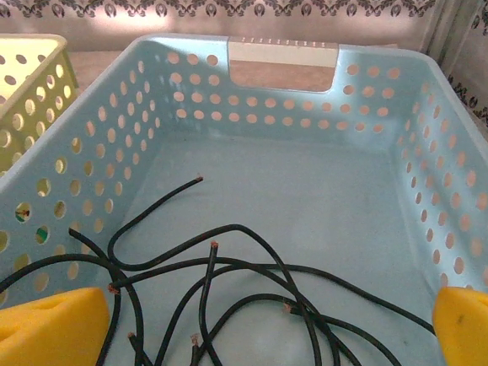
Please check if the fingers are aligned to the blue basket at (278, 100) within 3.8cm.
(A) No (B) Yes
B

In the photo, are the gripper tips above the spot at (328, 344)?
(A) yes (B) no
A

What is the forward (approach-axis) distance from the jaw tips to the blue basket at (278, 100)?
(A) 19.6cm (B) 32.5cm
A

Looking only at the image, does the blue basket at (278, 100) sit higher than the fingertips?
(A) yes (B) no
A

